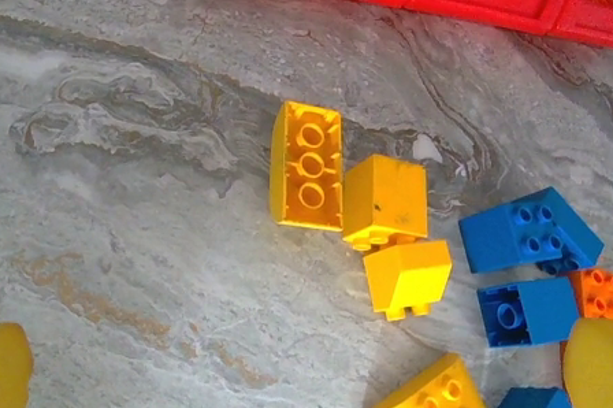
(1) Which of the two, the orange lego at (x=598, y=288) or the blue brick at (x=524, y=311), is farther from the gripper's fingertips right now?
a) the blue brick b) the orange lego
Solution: b
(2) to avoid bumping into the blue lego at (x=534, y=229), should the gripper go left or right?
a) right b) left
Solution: b
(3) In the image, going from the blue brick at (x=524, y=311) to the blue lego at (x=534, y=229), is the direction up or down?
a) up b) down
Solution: a
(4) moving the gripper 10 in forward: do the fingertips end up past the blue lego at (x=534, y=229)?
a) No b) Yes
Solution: b
